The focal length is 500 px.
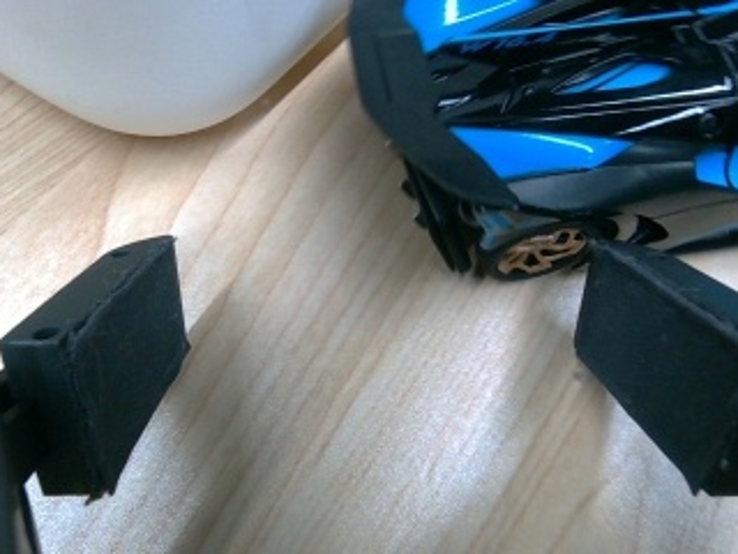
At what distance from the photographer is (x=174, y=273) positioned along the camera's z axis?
86 mm

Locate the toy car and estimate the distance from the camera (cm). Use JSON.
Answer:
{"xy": [593, 128], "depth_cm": 9.3}

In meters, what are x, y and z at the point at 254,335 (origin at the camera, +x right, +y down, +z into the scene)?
(-0.023, 0.012, 0.101)

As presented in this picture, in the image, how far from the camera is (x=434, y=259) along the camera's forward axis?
0.360 ft

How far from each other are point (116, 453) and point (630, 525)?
0.086 meters

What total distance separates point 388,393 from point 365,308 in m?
0.018

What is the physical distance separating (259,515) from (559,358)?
0.212 ft

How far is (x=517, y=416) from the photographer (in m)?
0.097

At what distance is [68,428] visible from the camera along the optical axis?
0.203 feet

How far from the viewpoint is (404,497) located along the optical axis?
0.090 m

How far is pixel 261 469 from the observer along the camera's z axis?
90mm

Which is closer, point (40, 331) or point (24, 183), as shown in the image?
point (40, 331)

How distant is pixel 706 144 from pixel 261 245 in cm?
8.8

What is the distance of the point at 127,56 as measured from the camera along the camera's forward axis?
0.294 feet

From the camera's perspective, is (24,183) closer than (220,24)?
No

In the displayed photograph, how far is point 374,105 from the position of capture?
0.294 feet

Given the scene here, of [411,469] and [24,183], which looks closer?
[411,469]

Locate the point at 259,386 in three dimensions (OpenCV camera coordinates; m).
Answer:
(-0.021, 0.021, 0.097)
